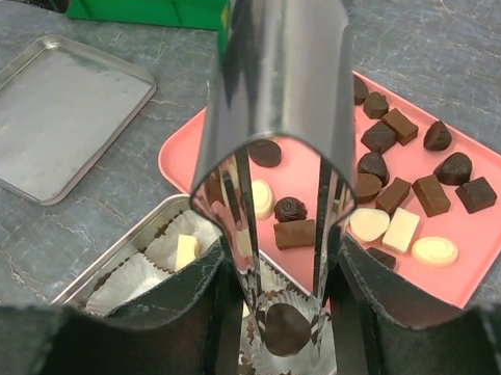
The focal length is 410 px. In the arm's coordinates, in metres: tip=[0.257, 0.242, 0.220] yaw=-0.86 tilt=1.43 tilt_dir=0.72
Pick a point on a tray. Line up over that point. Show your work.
Tray: at (38, 125)
Going straight down, the gripper lands at: (287, 231)
Gap right in the picture ≈ -0.287 m
Gap up in the picture ≈ 0.222 m
Picture right, in the arm's axes = (cos(yaw), sin(yaw)) = (cos(-0.86), sin(-0.86)) = (0.652, -0.758)
Picture up, in the arm's axes = (-sin(yaw), cos(yaw)) = (0.758, 0.652)
Move = gap right × picture right + gap up × picture up = -0.287 × (0.652, -0.758) + 0.222 × (0.758, 0.652) = (-0.019, 0.362) m
Goal = tip + move = (0.257, 0.242) + (-0.019, 0.362) = (0.238, 0.604) m
Distance to move = √((-0.019)² + 0.362²) = 0.362 m
Lined up before the move (within 0.02 m)? 0.362 ≥ 0.02, so no
